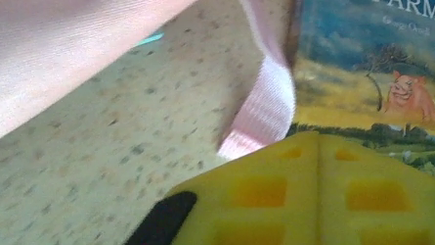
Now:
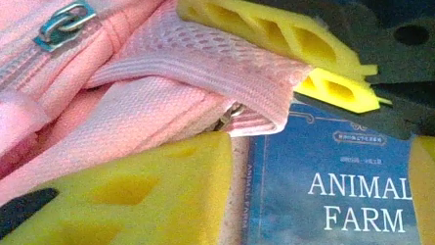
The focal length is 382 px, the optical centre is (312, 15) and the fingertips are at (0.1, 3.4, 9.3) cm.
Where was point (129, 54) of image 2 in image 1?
out of view
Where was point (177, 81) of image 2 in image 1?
out of view
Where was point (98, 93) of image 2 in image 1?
out of view
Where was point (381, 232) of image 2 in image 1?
[421, 16]
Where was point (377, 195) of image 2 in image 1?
out of view
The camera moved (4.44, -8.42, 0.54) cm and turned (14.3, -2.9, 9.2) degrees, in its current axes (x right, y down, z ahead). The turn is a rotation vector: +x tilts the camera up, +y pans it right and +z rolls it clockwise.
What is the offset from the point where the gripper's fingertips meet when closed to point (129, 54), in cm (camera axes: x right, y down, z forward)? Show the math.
Match in image 1: out of view, so can't triangulate
Depth by eye ≈ 10.0 cm
Right of the camera = (x − centre x) × depth / focal length = (129 − 312) × 10.0 / 382 = -4.8 cm
Down from the camera = (y − centre y) × depth / focal length = (54 − 15) × 10.0 / 382 = 1.0 cm
Offset = (right, down, depth) − fingertips = (-4.8, 1.0, 10.0) − (0.1, 3.4, 9.3) = (-4.9, -2.4, 0.7) cm
Between the fingers? no
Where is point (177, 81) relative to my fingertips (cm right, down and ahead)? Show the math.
Match in image 1: out of view, so can't triangulate
Depth by eye ≈ 8.8 cm
Right of the camera = (x − centre x) × depth / focal length = (177 − 312) × 8.8 / 382 = -3.1 cm
Down from the camera = (y − centre y) × depth / focal length = (81 − 15) × 8.8 / 382 = 1.5 cm
Offset = (right, down, depth) − fingertips = (-3.1, 1.5, 8.8) − (0.1, 3.4, 9.3) = (-3.2, -1.9, -0.5) cm
Between the fingers? no
